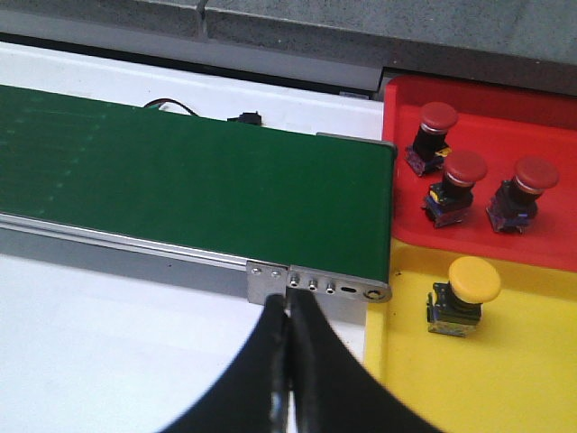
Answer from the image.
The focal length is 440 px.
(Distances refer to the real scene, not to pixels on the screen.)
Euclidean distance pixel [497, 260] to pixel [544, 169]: 9.2 centimeters
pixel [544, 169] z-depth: 40.1 centimeters
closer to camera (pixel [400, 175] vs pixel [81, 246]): Pixel [81, 246]
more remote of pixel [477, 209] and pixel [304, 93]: Pixel [304, 93]
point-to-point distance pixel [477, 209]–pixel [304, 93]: 25.7 centimeters
